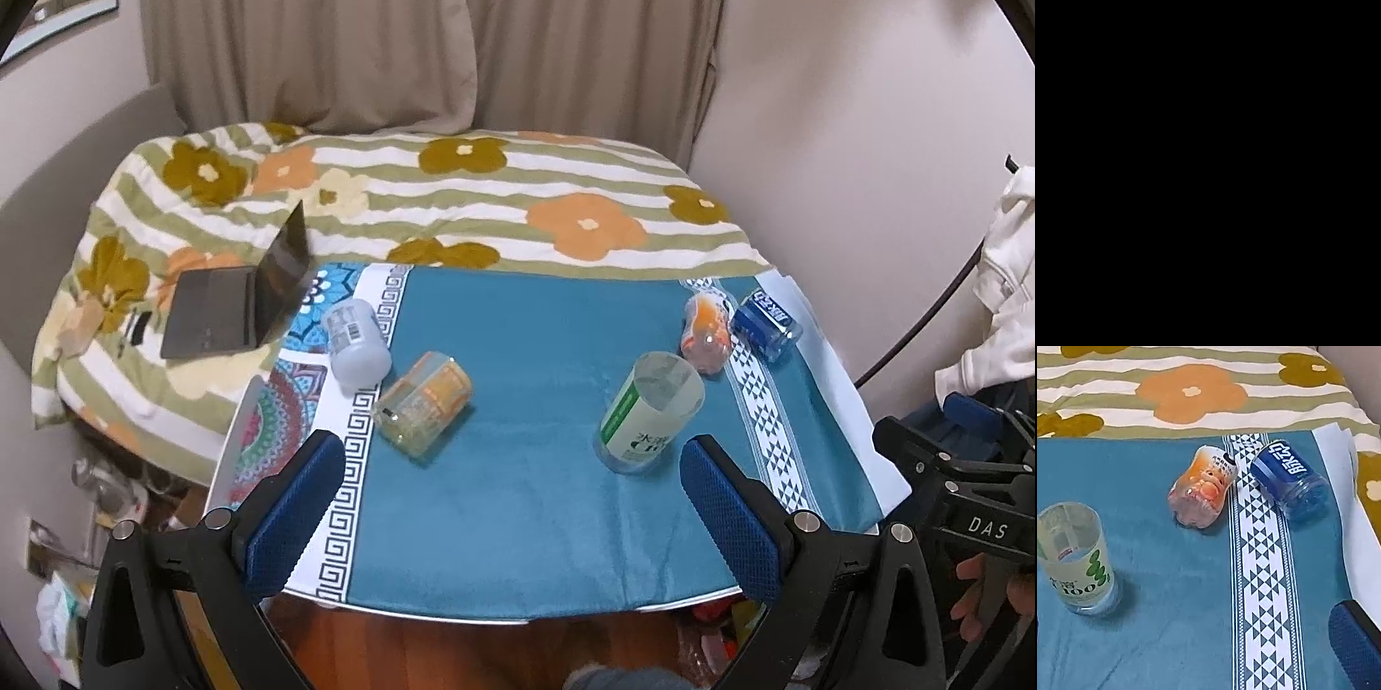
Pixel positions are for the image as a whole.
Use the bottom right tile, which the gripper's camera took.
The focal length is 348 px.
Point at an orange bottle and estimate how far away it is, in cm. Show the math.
Location: (1205, 484)
Opposite edges: (1183, 524), (1223, 450)
Span in pixels = sqrt((1223 - 1183)^2 + (524 - 450)^2) = 84 px
Actual span: about 9.8 cm
Depth = focal length * actual span / span in pixels = 348 * 9.8 / 84 = 40.6 cm
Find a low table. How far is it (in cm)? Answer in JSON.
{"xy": [1175, 662], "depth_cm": 30.6}
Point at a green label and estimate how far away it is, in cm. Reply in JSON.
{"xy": [1082, 579], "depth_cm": 28.1}
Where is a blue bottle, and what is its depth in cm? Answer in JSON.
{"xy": [1290, 476], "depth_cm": 37.8}
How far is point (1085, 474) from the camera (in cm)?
46.2
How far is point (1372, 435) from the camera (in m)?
0.716
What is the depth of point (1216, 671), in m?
0.299
